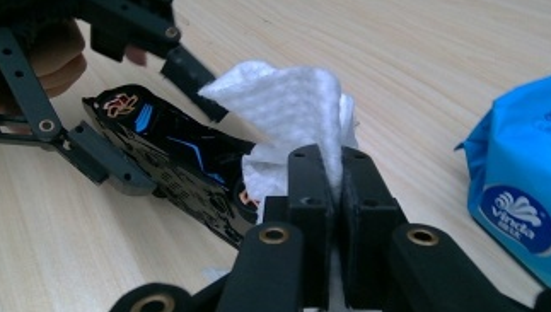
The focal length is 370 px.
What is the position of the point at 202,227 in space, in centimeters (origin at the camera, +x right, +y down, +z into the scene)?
(-4.0, 3.9, 20.6)

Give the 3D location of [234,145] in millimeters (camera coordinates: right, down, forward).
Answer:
(-18, -5, 164)

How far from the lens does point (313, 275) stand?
0.081m

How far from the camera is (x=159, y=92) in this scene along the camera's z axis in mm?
294

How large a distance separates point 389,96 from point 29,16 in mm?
213

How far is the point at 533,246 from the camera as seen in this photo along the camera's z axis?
0.492 ft

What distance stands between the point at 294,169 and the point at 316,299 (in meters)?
0.031

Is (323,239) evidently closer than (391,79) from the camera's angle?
Yes

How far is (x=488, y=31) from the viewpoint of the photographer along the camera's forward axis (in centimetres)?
30.1

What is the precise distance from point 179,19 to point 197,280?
282 millimetres

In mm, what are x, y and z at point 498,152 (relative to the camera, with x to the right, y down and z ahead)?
(95, -1, 153)

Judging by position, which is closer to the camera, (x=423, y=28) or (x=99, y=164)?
(x=99, y=164)

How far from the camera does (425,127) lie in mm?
236

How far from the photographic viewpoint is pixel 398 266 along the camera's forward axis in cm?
6.6

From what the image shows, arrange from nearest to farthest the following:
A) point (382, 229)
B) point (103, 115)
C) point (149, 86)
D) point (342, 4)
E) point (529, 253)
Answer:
point (382, 229) < point (529, 253) < point (103, 115) < point (149, 86) < point (342, 4)

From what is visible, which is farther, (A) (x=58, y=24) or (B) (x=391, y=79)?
(B) (x=391, y=79)

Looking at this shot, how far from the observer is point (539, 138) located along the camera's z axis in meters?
0.147

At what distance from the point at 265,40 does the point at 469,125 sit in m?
0.186

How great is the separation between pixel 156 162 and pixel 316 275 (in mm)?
120

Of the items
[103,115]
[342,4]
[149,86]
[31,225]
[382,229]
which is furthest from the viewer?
[342,4]

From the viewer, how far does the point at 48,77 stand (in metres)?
0.206

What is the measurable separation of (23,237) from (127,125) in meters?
0.105

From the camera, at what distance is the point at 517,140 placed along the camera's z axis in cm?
15.0
